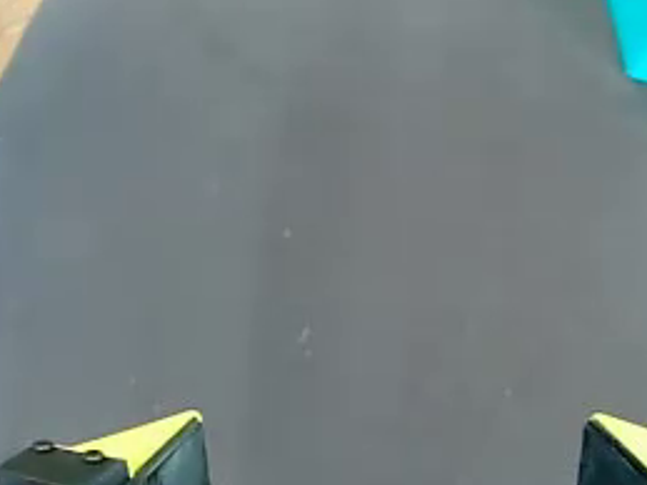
Question: What depth does the camera see the spot at (390, 63) at in m?
Answer: Roughly 0.456 metres from the viewpoint.

Question: What's the z-distance of the spot at (565, 381) from the camera in m?
Answer: 0.355 metres, roughly.

Question: Please tell me the depth of the spot at (3, 183) as seen from the camera. Give it in m.
Answer: Roughly 0.410 metres from the viewpoint.

